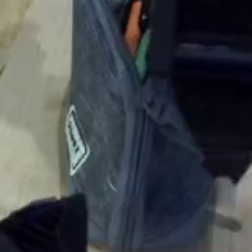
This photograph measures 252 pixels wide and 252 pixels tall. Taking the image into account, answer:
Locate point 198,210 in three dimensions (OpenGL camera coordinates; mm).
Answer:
(39, -46, -257)

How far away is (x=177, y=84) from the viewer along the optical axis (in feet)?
0.367

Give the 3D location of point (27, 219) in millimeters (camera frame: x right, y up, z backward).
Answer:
(-38, -36, -175)

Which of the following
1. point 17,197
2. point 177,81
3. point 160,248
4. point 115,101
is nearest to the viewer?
point 177,81

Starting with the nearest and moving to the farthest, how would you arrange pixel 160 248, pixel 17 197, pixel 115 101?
1. pixel 115 101
2. pixel 160 248
3. pixel 17 197

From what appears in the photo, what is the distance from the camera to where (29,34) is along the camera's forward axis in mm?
399

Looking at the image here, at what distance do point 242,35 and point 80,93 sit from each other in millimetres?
163

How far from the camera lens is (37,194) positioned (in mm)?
289

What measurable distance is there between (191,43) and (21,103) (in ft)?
0.841

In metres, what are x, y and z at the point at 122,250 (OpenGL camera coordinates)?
(-0.002, -0.065, -0.241)

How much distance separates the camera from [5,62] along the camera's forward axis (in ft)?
1.235

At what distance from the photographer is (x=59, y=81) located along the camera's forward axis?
1.177ft

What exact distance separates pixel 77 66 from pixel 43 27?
0.154 m

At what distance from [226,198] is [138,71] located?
0.345ft

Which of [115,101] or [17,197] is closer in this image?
[115,101]

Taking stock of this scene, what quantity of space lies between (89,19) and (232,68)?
0.160 metres

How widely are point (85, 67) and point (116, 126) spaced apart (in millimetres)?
46

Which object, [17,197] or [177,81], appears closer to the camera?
[177,81]

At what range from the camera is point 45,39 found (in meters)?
0.393

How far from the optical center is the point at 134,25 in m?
0.320

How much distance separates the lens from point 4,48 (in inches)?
15.26

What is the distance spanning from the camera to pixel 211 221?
0.898 ft
